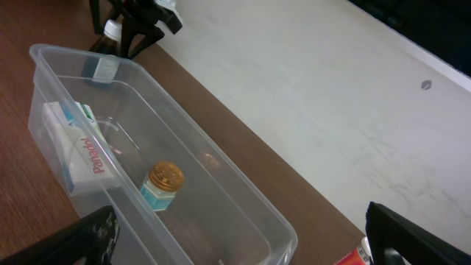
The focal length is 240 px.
left or right of the jaws: the shiny embossed gold lid @ (x=165, y=174)
1) left
2) right
1
How far in the gripper's pointing direction does the container @ (x=219, y=227) lie beyond the fingertips?
1) 6.0 inches
2) 3.4 inches
3) 1.9 inches
1
The container @ (x=219, y=227): left or right of the hand?
1) left
2) right
1
Please estimate how far the shiny embossed gold lid @ (x=165, y=174) lies ahead of the gripper tips along its pointing axis.
1) 3.0 inches
2) 13.2 inches
3) 6.3 inches
3
To aim at the container @ (x=219, y=227), must I shift up or down in what my camera sees?
1) up
2) down
2
